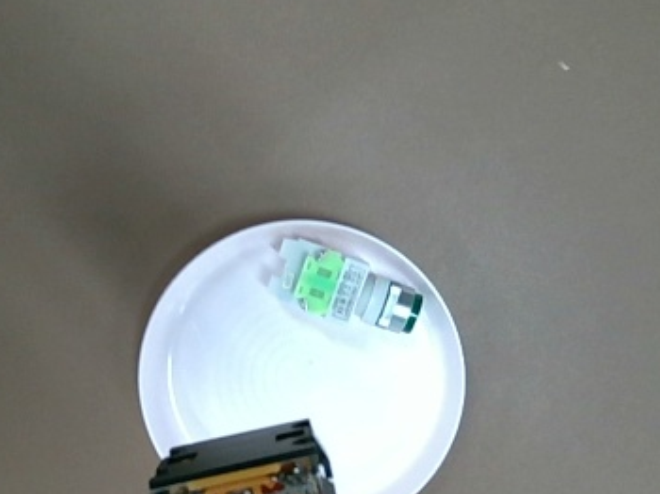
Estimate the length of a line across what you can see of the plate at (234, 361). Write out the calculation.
Physical span ≈ 18.2 cm
Edge pixels: (158, 302), (458, 421)
Span in pixels = √((458 − 158)² + (421 − 302)²) = 323 px
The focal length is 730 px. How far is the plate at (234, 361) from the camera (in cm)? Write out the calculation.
Depth = focal length × physical span / span in pixels = 730 × 18.2 / 323 = 41.1 cm
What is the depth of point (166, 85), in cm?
40.1
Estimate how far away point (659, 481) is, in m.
0.43
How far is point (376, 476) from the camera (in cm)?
43.1
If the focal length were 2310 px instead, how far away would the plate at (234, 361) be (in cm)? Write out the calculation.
Depth = focal length × physical span / span in pixels = 2310 × 18.2 / 323 = 130.2 cm
